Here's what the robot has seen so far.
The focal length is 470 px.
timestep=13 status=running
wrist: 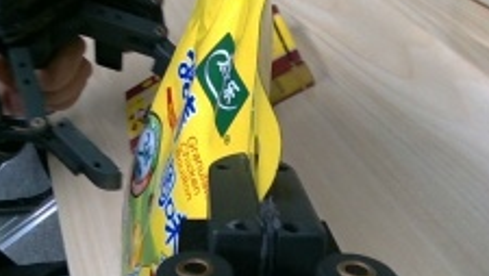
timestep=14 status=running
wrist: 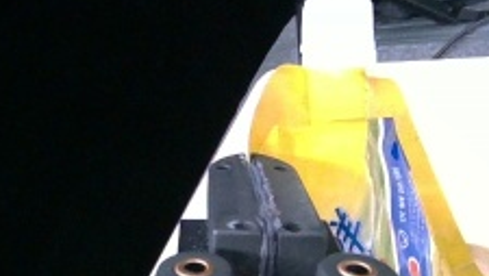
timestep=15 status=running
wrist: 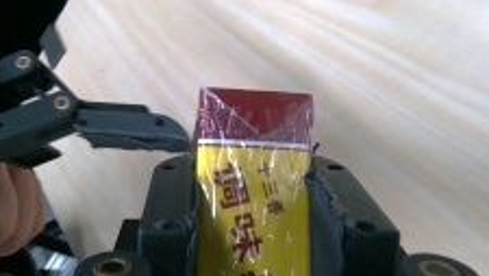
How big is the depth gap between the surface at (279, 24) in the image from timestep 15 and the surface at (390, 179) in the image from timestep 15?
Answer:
About 5 cm.
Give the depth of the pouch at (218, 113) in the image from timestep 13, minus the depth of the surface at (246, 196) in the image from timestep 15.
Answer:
4 cm.
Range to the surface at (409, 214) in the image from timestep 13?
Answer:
About 22 cm.
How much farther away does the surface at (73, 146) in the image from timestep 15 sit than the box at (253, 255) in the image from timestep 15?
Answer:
About 27 cm.
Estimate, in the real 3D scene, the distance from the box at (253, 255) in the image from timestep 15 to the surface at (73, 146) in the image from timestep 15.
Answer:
About 30 cm.
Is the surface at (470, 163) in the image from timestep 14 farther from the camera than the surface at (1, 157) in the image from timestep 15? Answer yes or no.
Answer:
Yes.
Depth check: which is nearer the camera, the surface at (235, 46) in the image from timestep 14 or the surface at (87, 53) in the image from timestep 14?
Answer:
The surface at (87, 53) in the image from timestep 14.
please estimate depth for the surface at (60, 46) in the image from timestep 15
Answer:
About 39 cm.
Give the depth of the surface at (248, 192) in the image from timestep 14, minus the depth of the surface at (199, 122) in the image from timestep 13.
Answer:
-3 cm.
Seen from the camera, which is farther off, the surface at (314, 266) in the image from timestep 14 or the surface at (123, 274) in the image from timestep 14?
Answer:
The surface at (123, 274) in the image from timestep 14.
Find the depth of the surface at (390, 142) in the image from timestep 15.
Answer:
About 20 cm.
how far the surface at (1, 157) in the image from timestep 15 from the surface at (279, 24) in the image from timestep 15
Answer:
About 15 cm.
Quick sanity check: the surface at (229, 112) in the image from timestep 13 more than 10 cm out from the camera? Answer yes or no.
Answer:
Yes.
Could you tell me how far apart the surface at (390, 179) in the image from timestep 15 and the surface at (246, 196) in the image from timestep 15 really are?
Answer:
About 12 cm.
